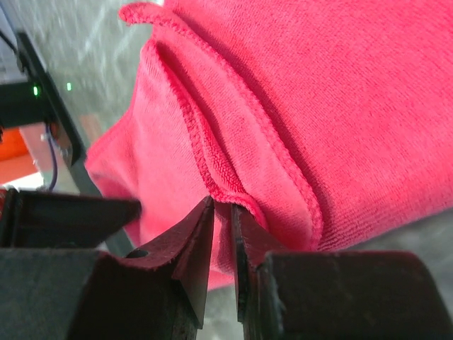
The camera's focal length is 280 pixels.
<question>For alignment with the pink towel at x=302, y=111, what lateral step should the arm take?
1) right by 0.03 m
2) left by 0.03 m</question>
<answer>1</answer>
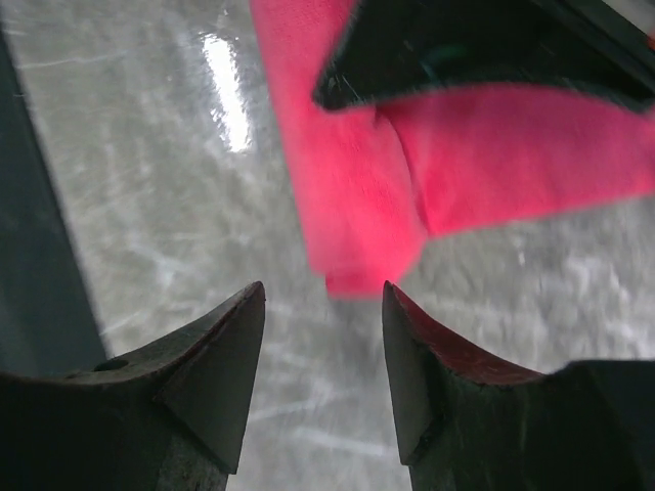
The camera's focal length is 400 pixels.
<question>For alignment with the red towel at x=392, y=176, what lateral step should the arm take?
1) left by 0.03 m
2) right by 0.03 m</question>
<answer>2</answer>
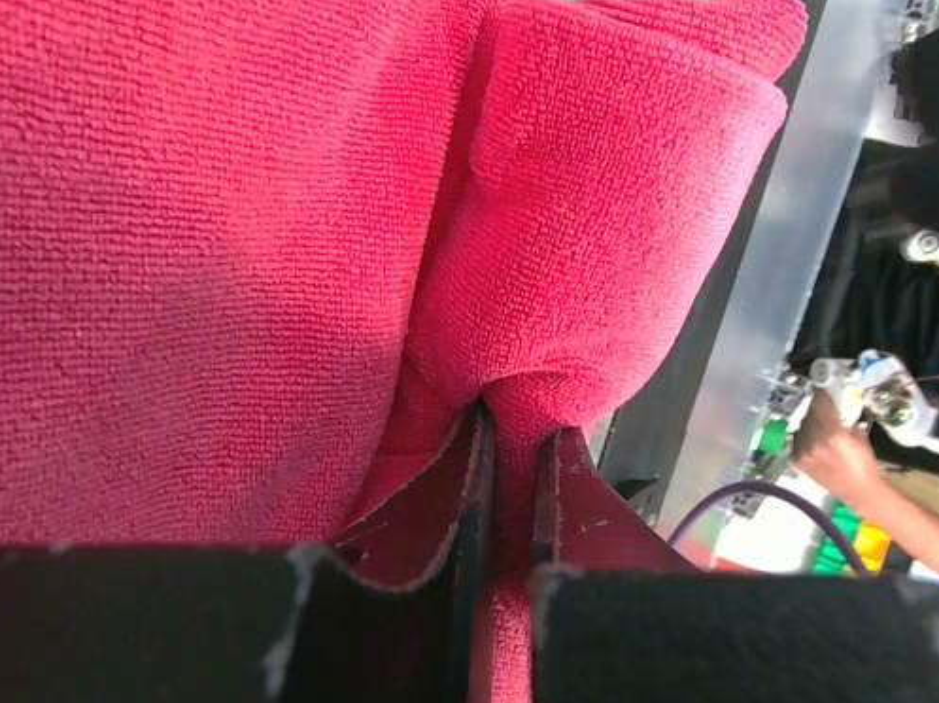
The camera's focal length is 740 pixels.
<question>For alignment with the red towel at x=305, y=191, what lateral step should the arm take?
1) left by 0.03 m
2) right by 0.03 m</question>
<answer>1</answer>
